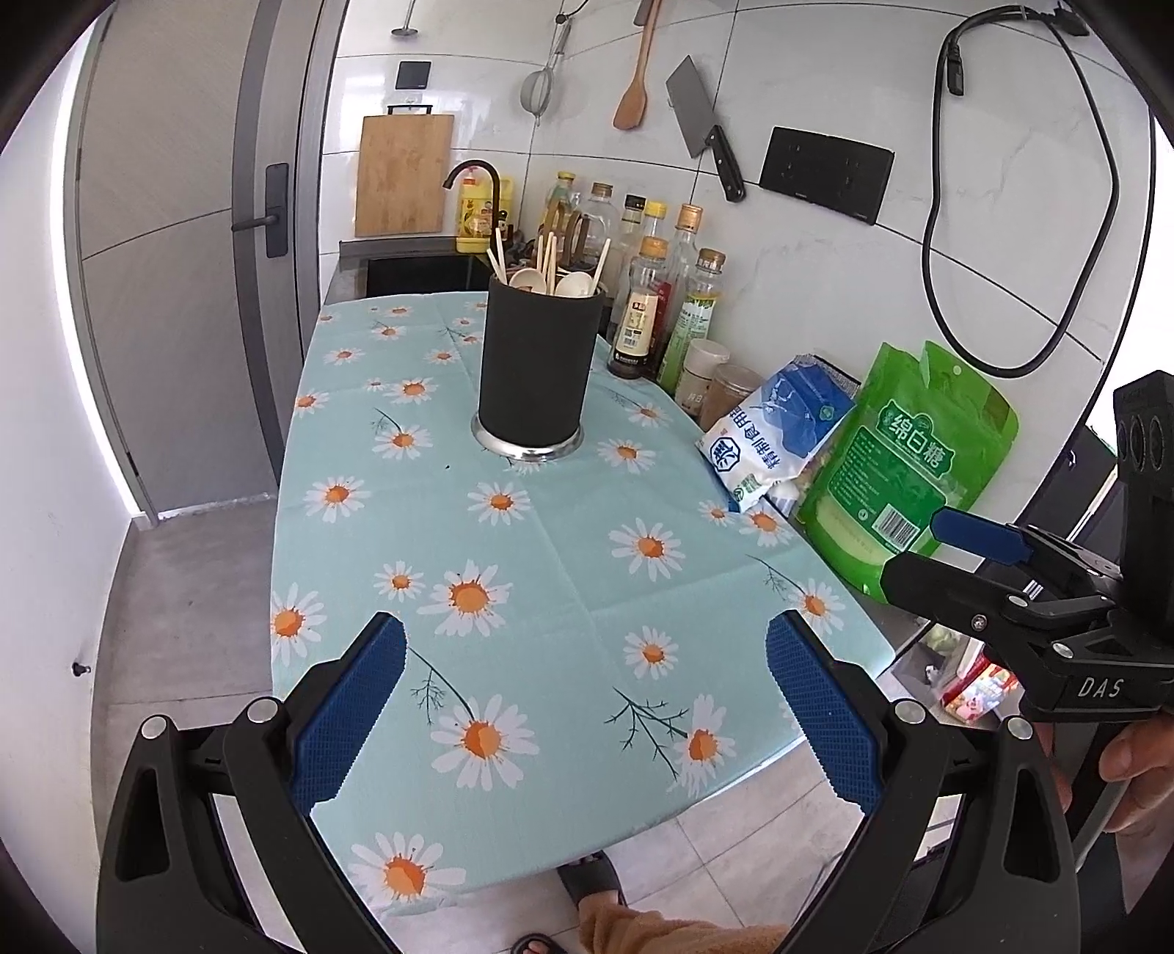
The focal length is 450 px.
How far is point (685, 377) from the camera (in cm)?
54.8
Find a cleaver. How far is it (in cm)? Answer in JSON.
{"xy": [698, 124], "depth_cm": 48.4}
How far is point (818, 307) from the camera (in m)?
0.430
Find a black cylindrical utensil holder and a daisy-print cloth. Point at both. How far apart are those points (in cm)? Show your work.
Black cylindrical utensil holder: at (540, 339), depth: about 37.3 cm
Daisy-print cloth: at (585, 607), depth: about 32.2 cm
Gap in the image plane: about 21.8 cm
Depth gap = 37.3 - 32.2 = 5.1 cm
Distance = sqrt(gap in the image plane^2 + depth gap^2) = sqrt(21.8^2 + 5.1^2) = 22.4 cm
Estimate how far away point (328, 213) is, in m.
0.927
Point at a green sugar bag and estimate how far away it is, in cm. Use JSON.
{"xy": [927, 432], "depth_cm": 31.4}
